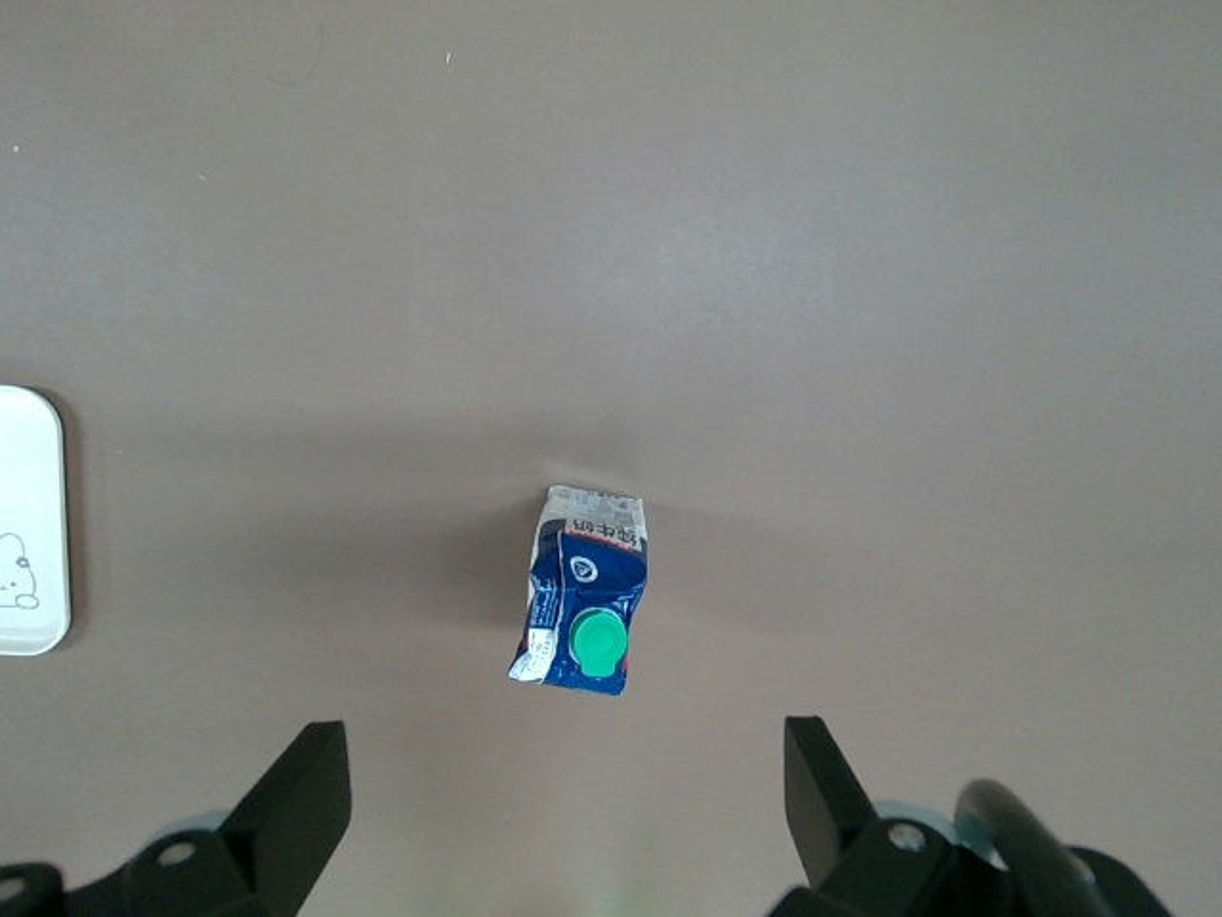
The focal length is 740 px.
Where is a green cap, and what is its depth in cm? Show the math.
Position in the image: (596, 635)
Edge pixels: (598, 608), (598, 677)
Span in pixels = 677 − 608 = 69 px
Physical span ≈ 3.8 cm
Distance from the camera = focal length × physical span ÷ span in pixels = 740 × 3.8 ÷ 69 = 40.8 cm
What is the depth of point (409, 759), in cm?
63.4
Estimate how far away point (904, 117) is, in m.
0.55
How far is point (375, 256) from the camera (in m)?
0.56
